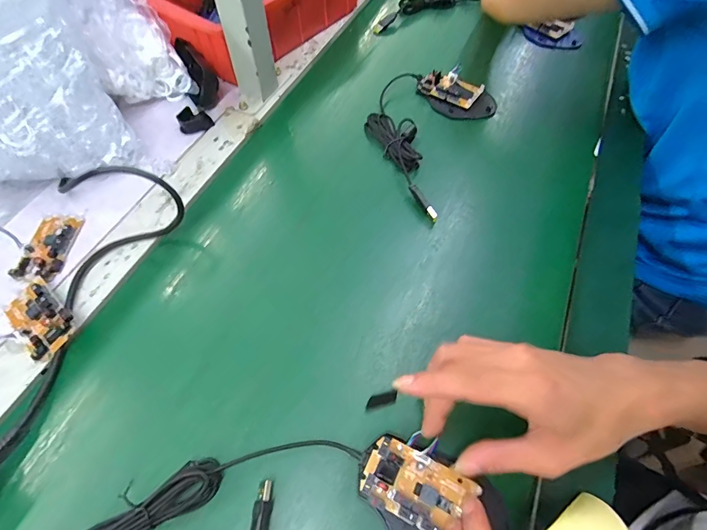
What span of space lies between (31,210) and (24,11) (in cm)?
19.2

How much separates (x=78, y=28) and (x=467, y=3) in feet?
1.823

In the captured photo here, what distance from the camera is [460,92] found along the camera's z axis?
0.499m

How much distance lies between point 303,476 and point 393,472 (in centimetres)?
6.7

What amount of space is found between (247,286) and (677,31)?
51.1 centimetres

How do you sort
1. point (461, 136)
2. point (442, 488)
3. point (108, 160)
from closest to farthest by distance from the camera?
point (442, 488)
point (108, 160)
point (461, 136)

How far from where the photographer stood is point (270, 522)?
275 mm

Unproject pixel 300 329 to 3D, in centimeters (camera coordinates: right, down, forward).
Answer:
(-6.3, 7.7, 46.0)

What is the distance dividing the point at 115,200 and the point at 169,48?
0.225m

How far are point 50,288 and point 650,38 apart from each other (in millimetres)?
641

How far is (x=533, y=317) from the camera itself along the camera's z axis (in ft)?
1.224

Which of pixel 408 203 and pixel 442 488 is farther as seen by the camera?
pixel 408 203

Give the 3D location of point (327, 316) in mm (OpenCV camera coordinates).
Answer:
(-31, 62, 461)

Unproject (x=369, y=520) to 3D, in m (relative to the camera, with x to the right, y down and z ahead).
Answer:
(0.012, 0.183, 0.275)

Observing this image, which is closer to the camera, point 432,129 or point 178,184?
point 178,184

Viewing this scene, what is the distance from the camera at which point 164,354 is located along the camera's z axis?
39.6 centimetres

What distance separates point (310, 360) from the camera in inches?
17.69

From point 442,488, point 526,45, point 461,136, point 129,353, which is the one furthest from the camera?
point 526,45

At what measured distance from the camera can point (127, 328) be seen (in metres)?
0.380

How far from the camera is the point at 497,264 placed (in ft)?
1.311

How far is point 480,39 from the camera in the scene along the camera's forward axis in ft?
1.963

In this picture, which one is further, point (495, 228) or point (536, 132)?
point (536, 132)

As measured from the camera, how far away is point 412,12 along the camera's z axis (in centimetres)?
63.8
